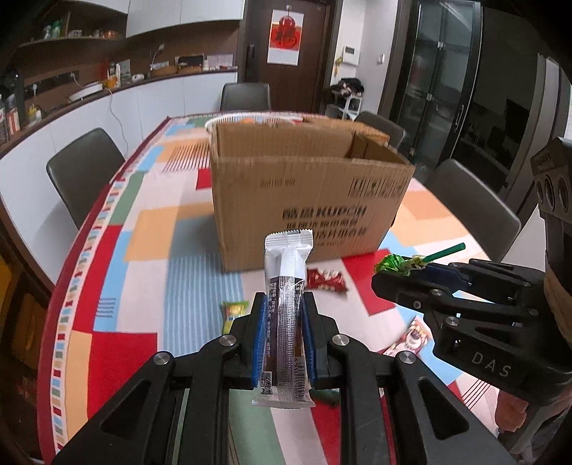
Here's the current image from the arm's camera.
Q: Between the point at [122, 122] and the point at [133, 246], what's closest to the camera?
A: the point at [133, 246]
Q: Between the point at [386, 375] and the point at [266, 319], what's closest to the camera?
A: the point at [386, 375]
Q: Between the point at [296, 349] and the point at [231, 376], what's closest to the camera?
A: the point at [231, 376]
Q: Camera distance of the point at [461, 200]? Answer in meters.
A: 0.508 meters
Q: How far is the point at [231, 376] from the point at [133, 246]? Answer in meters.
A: 0.302 meters
